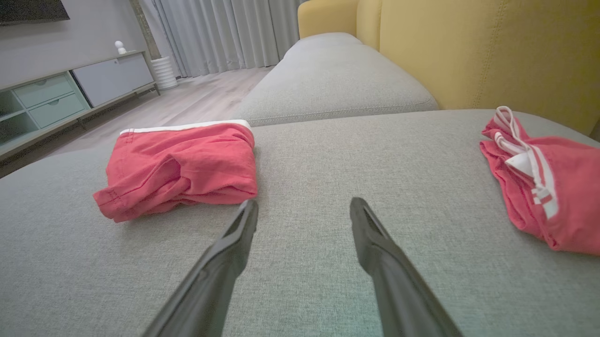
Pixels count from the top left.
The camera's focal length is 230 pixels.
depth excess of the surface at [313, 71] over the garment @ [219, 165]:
57.6 cm
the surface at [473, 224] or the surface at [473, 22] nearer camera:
the surface at [473, 224]
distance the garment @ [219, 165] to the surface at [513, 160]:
26.3 cm
